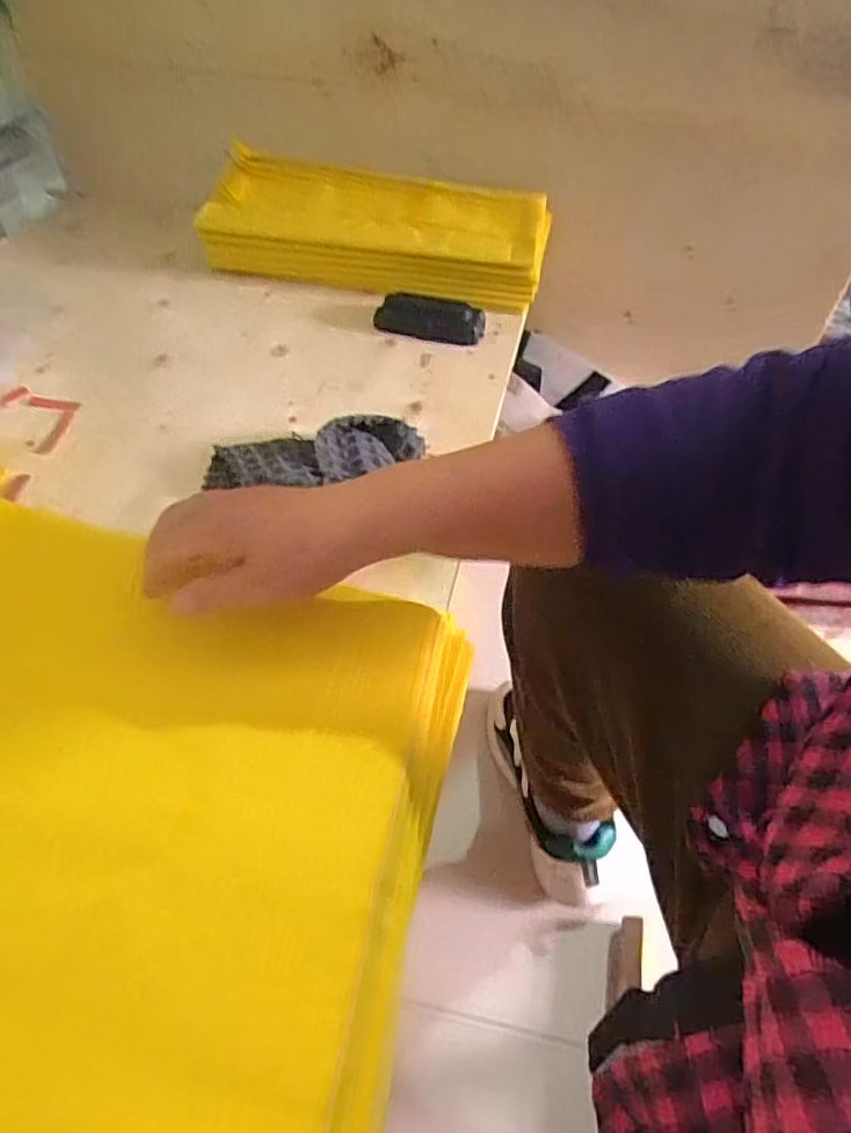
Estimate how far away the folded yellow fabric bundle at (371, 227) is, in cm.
72.4
